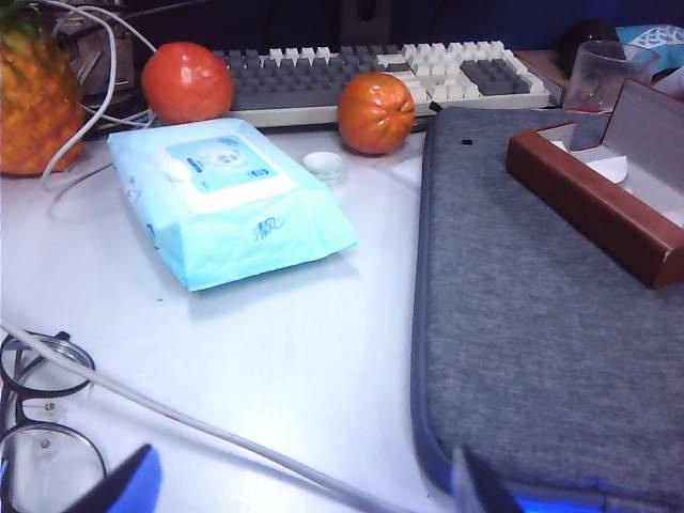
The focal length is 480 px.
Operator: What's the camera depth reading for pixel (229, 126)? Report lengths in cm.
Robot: 43.0
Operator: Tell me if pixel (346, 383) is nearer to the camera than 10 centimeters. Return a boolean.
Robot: False
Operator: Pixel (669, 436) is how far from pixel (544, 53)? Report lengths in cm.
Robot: 64.3
